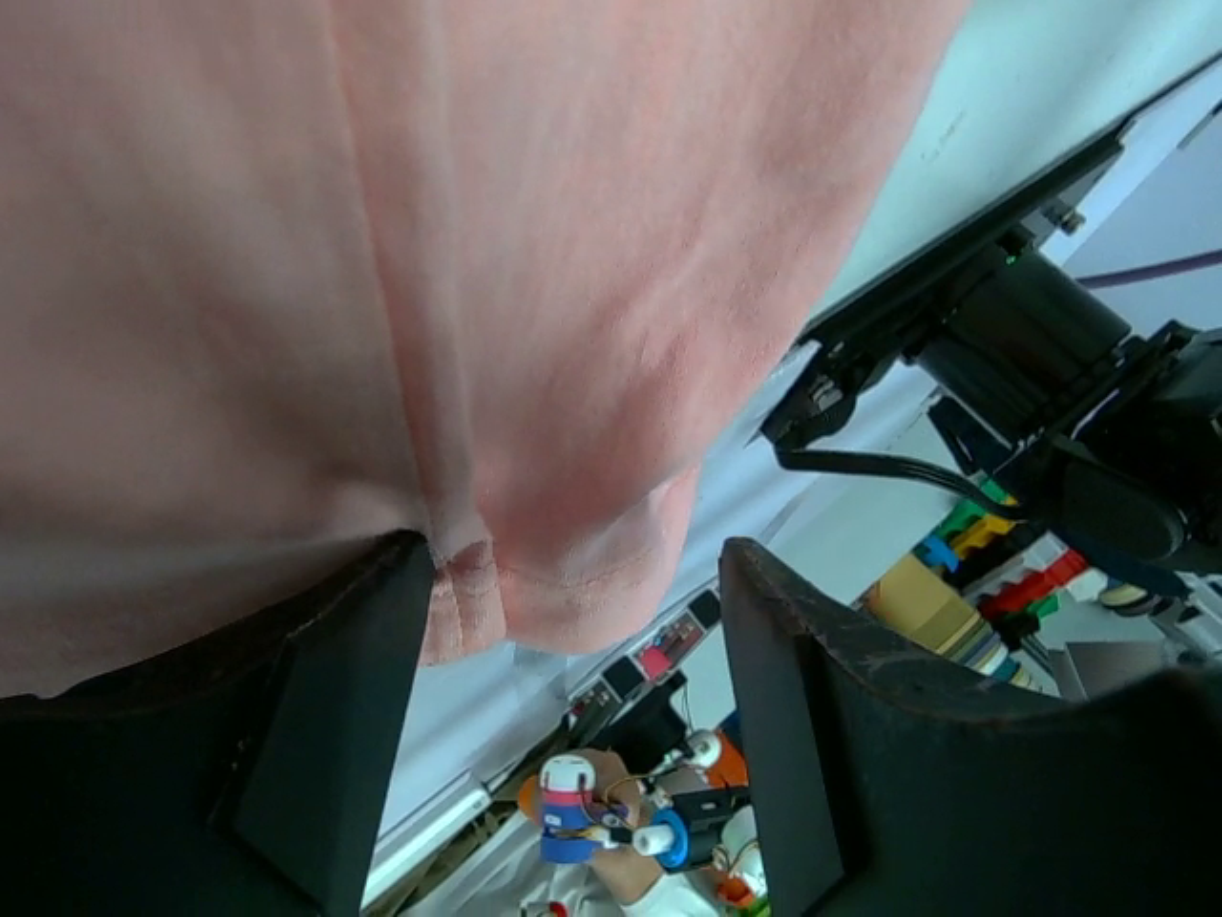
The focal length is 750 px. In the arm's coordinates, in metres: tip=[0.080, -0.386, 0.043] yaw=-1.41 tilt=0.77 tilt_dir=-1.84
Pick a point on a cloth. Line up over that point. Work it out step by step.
Cloth: pixel (363, 268)
Spot straight below the gripper: (497, 469)
Error right in the image ≈ -0.008 m
Error up in the image ≈ 0.071 m
Image right, in the arm's axes = (cos(yaw), sin(yaw)) = (cos(-1.41), sin(-1.41)) = (0.160, -0.987)
Image up, in the arm's axes = (-sin(yaw), cos(yaw)) = (0.987, 0.160)
Move = error right × image right + error up × image up = -0.008 × (0.160, -0.987) + 0.071 × (0.987, 0.160) = (0.069, 0.019) m
Goal = tip + move = (0.080, -0.386) + (0.069, 0.019) = (0.149, -0.367) m
Distance to move = √(0.069² + 0.019²) = 0.072 m
Lined up before the move (within 0.02 m)? 0.072 ≥ 0.02, so no
